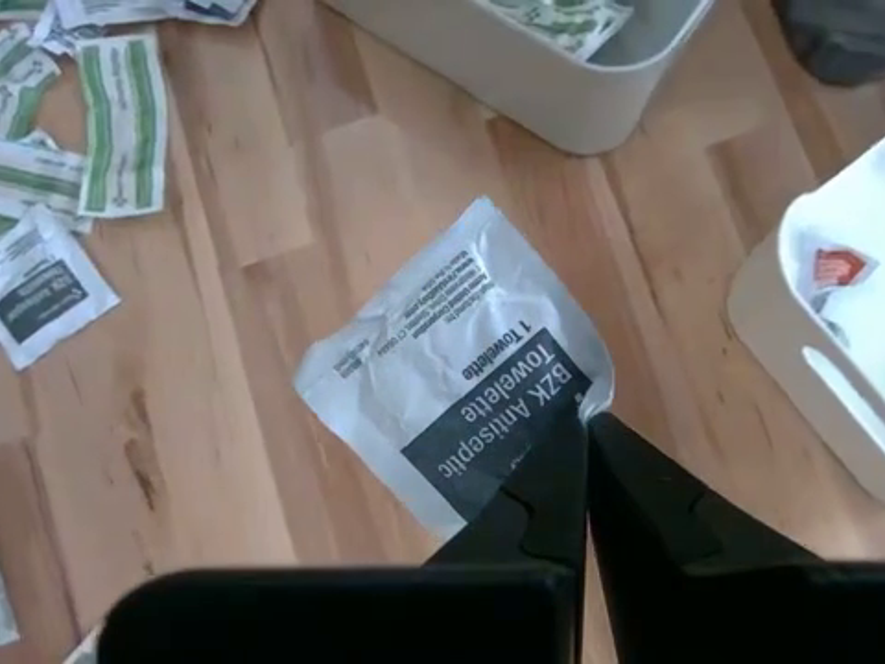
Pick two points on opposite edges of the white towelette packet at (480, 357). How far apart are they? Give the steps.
Real span ≈ 5.2 cm
Endpoints: (365, 460), (562, 285)
Span in the image = √((562 − 365)² + (460 − 285)²) = 264 px
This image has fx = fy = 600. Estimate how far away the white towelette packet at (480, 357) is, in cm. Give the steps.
Distance = focal length × real span ÷ span in the image = 600 × 5.2 ÷ 264 = 11.8 cm
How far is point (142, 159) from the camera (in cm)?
26.6
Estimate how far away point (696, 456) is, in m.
0.251
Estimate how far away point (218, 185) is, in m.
0.266
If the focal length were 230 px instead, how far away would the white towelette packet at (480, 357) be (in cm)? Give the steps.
Distance = focal length × real span ÷ span in the image = 230 × 5.2 ÷ 264 = 4.5 cm
